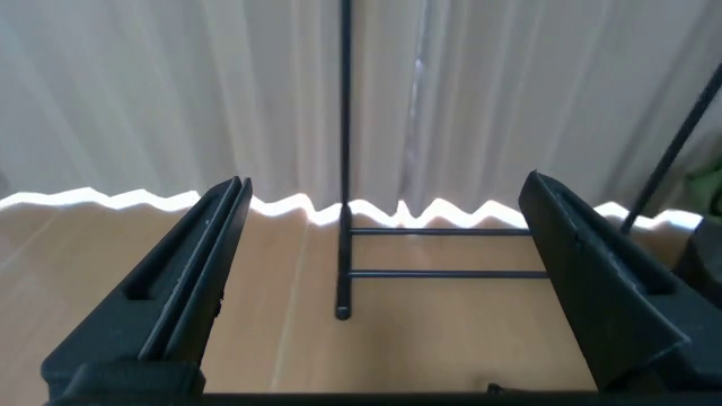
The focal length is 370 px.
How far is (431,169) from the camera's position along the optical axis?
1.018 meters

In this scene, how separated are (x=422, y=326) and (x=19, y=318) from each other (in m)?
0.934

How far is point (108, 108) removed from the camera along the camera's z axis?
3.167ft

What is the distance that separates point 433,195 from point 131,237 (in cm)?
88.8

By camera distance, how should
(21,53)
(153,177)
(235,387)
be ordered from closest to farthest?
(235,387) → (21,53) → (153,177)

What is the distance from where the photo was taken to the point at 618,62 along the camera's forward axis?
0.840 m

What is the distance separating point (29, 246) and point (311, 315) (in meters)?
0.842

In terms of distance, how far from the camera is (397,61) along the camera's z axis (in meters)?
0.841

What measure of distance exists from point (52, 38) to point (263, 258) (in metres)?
0.719

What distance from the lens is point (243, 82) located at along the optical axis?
895 mm

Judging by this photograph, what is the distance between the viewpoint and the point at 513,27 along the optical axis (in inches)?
30.54

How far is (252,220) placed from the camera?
111.0cm

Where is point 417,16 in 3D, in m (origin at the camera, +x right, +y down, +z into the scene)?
(0.132, -0.383, 0.764)

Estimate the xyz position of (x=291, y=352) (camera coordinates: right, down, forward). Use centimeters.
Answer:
(-13.5, 32.7, 78.6)

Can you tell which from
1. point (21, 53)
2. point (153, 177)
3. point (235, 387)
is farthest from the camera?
point (153, 177)

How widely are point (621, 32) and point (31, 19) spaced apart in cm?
132.1

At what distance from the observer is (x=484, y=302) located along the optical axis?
88.9 centimetres

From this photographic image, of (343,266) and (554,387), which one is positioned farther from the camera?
(343,266)

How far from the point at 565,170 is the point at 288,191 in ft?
2.650

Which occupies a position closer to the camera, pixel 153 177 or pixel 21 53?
pixel 21 53

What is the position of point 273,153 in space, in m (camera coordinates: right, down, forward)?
(-0.223, -0.129, 1.018)

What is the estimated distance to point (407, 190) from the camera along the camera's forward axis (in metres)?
1.060

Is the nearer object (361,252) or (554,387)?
(554,387)
